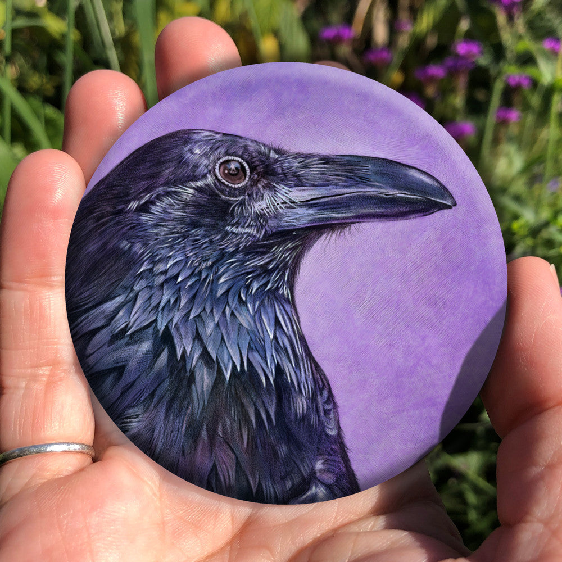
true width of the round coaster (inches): 3.7
